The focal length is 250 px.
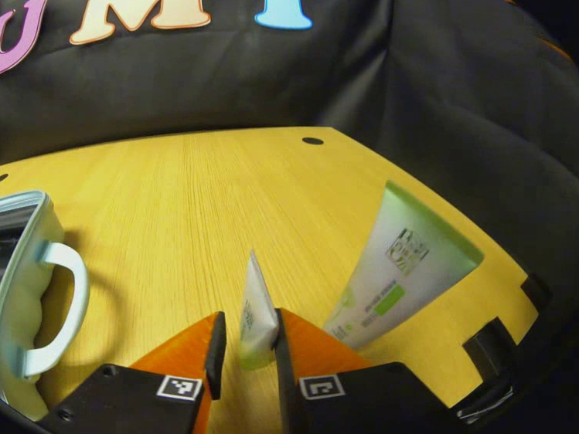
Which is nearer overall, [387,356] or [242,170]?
[387,356]

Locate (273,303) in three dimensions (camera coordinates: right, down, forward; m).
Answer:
(-0.012, 0.085, 0.204)

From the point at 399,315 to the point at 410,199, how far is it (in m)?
0.060

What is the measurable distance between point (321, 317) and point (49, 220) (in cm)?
28.8

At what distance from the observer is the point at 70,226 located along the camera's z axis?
0.234m

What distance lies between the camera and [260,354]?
0.122 meters

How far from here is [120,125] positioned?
1.555 ft

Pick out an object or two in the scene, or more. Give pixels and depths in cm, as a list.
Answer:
- white handle (81, 296): 11.7 cm
- yellow wood-grain bench (189, 197): 32.3 cm

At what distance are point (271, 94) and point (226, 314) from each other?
60.3cm

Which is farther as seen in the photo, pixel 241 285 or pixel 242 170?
pixel 242 170

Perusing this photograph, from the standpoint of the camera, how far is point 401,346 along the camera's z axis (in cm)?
17.5

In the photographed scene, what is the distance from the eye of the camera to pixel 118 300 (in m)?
0.173

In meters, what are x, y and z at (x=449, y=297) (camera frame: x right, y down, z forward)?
(0.184, 0.102, 0.223)

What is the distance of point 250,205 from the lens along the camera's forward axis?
323mm

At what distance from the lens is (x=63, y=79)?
0.307 m

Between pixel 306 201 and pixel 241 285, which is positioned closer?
pixel 241 285

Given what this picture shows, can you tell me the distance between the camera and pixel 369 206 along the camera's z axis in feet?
1.157

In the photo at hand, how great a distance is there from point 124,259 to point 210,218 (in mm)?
118
